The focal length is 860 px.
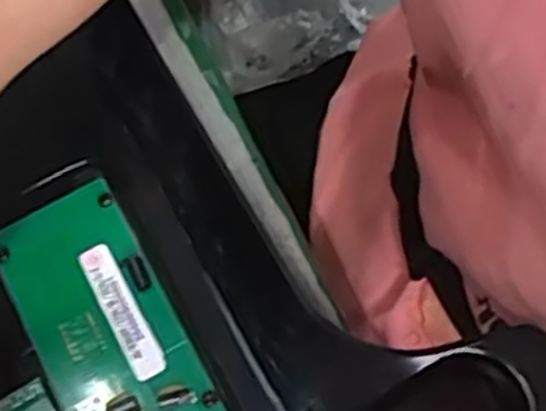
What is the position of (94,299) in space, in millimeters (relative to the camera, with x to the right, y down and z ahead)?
(-62, 32, 298)

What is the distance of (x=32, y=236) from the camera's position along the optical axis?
304mm

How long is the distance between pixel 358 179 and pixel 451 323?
0.09 m

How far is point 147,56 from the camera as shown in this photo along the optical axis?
0.34 meters

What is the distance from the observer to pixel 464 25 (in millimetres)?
276

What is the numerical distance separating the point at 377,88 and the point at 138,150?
0.571 feet

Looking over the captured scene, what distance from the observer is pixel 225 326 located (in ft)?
0.98

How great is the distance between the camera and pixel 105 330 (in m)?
0.29

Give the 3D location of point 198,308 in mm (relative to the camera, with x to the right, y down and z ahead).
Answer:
(-26, 35, 299)

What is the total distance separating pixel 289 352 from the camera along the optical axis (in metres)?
0.28

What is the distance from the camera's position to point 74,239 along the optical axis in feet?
0.99

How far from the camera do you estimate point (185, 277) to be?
303mm

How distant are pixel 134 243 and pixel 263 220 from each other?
4.9 centimetres

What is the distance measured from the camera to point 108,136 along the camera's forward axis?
0.33 meters

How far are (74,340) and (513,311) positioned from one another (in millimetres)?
152

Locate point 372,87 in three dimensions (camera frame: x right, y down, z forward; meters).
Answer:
(0.054, -0.064, 0.462)

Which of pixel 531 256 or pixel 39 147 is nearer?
pixel 531 256

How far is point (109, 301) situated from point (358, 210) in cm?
17.3

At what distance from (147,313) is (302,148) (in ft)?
0.70
